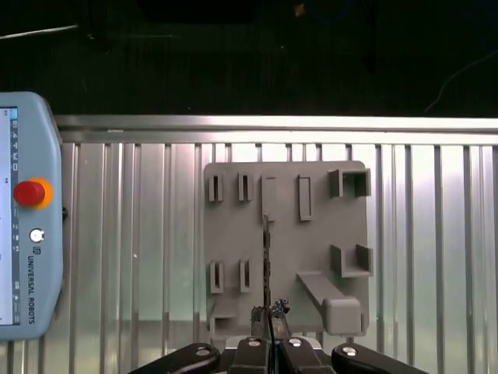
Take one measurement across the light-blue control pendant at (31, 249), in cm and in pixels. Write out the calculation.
Actual span: about 29.1 cm
Edges: (31, 93), (31, 338)
Apparent span = 338 - 93 = 245 px
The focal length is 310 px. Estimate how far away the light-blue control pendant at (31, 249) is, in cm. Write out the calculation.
Distance = focal length * actual span / apparent span = 310 * 29.1 / 245 = 36.8 cm
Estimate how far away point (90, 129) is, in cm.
40.4
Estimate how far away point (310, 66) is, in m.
1.203
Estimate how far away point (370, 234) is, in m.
0.401
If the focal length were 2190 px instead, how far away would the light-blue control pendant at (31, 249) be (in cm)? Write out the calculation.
Distance = focal length * actual span / apparent span = 2190 * 29.1 / 245 = 260.1 cm
